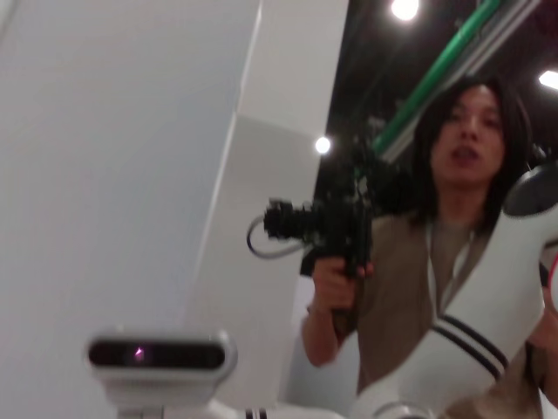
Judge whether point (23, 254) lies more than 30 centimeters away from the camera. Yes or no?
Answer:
Yes
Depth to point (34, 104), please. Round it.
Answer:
Its depth is about 77 centimeters.
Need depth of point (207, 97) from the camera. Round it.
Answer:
I'd say 83 centimeters.
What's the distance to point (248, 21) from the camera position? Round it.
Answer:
Approximately 89 centimeters.
